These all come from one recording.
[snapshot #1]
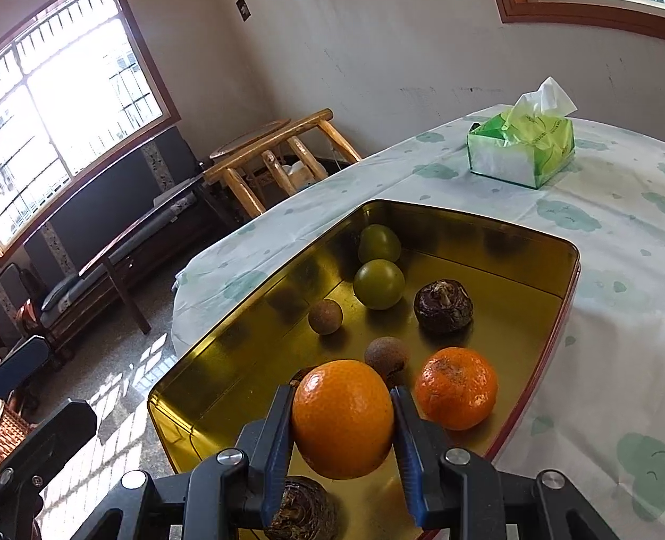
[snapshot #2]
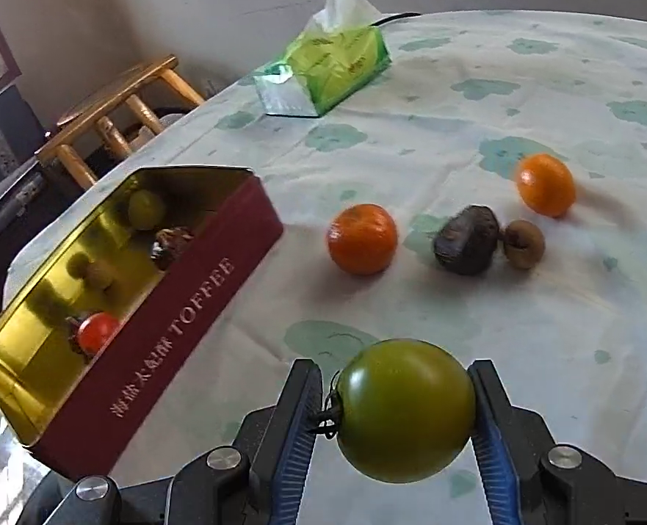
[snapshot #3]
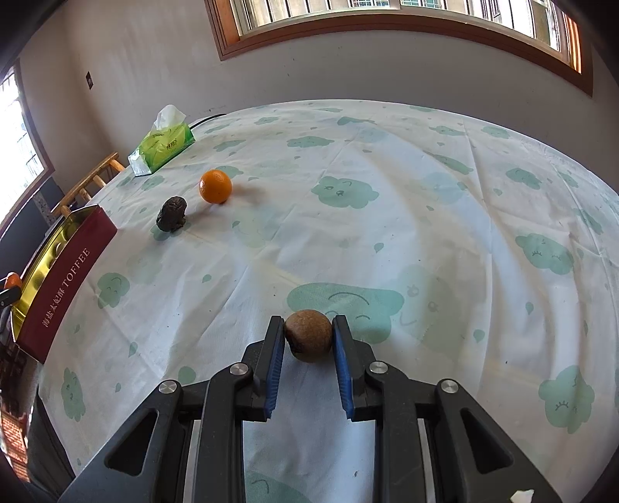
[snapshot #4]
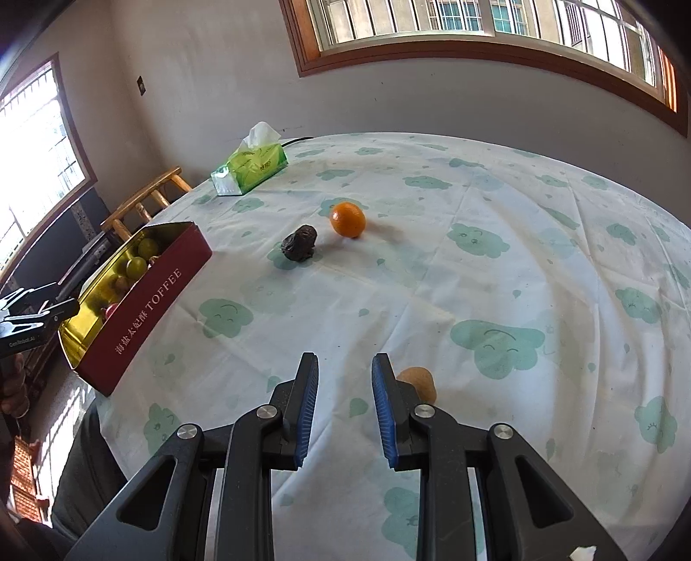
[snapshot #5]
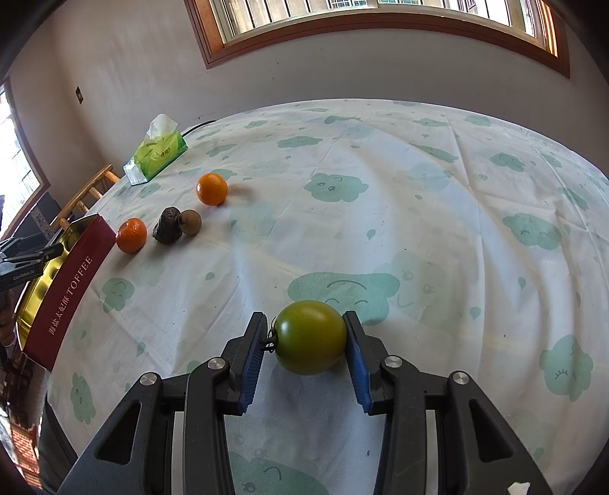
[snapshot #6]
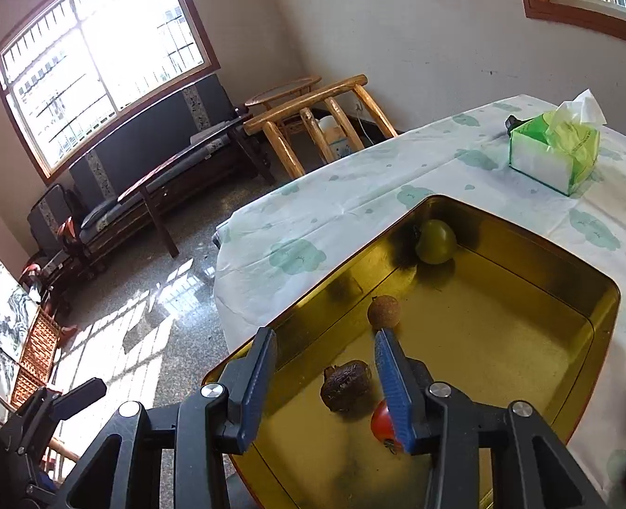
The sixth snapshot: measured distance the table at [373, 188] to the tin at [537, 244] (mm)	221
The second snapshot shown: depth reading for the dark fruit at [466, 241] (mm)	224
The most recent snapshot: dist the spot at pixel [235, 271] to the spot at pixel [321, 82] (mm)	2297
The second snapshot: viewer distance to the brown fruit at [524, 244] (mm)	214
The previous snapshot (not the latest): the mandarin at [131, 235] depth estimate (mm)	210
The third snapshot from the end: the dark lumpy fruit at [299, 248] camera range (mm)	246
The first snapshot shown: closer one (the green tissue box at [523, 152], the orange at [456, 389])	orange
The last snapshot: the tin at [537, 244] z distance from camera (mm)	159
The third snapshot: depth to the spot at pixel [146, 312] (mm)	156
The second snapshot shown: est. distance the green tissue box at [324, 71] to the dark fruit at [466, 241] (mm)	289
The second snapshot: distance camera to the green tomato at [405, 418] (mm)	92
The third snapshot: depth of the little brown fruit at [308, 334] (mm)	107
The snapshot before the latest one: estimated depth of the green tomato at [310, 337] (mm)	94
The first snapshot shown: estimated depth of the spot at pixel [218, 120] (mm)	2389
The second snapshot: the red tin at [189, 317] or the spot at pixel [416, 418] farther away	red tin at [189, 317]
